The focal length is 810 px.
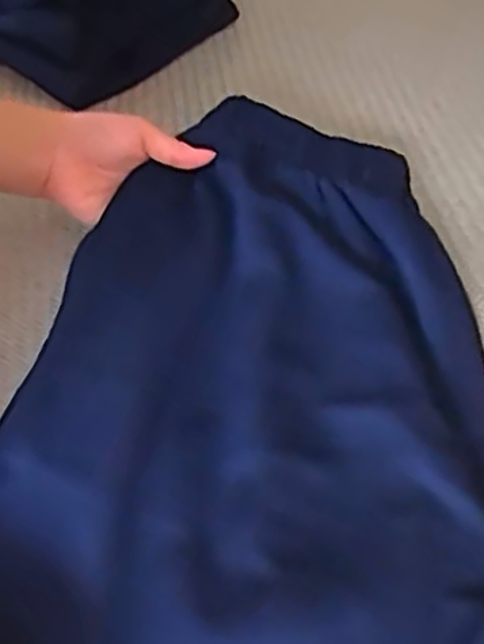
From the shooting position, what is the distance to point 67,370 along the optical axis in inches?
17.69

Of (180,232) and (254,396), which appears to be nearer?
(254,396)

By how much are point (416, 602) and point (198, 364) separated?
0.559ft

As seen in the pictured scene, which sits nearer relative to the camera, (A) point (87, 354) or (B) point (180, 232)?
(A) point (87, 354)

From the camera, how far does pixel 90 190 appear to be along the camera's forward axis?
0.526 m

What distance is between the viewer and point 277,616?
1.251ft

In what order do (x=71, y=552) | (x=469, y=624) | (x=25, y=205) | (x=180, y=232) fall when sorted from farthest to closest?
(x=25, y=205) > (x=180, y=232) > (x=71, y=552) > (x=469, y=624)

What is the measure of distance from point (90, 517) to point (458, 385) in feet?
0.685

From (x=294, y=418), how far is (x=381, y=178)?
0.184 metres

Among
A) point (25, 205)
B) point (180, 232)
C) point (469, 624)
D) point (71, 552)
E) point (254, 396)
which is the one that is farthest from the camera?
point (25, 205)

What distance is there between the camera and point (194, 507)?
421mm

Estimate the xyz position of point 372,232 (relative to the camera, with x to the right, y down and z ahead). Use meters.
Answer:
(0.081, -0.057, 0.519)

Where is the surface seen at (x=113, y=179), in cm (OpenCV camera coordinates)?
(-8.6, -9.5, 53.0)

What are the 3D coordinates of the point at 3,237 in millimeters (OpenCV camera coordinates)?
(-168, -59, 557)

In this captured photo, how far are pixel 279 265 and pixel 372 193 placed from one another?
0.304 ft

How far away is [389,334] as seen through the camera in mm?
466

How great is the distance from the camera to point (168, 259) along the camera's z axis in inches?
19.40

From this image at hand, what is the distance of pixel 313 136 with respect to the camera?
0.551 meters

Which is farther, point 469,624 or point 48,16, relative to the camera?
point 48,16

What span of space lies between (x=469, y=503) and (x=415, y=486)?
0.026 m

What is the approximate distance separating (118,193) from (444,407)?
245 mm

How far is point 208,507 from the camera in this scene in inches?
16.58

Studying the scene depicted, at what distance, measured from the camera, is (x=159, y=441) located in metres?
0.438
